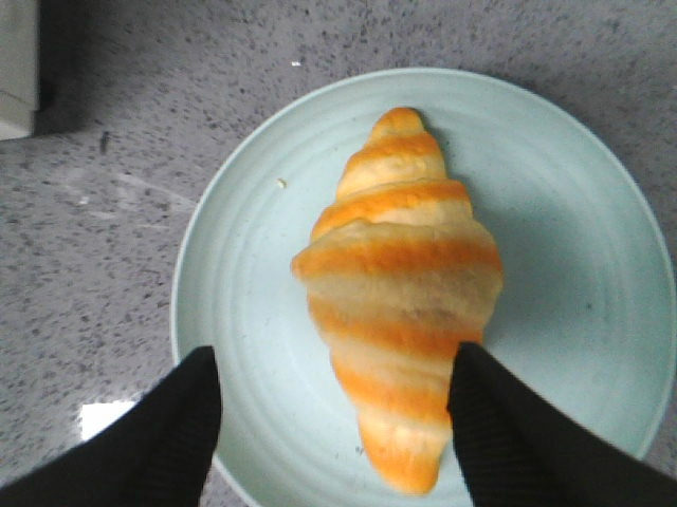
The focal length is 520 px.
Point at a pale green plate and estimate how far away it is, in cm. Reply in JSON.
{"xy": [584, 326], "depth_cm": 22.3}
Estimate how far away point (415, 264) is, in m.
0.188
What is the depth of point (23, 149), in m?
0.261
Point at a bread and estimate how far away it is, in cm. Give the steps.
Pixel: (398, 268)
Endpoints: (322, 336), (500, 264)
Apparent size = √((500 - 322)² + (336 - 264)²) = 192 px
Real size ≈ 7.5 cm
Depth = focal length · real size / apparent size = 520 · 7.5 / 192 = 20.3 cm
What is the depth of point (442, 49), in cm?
24.1
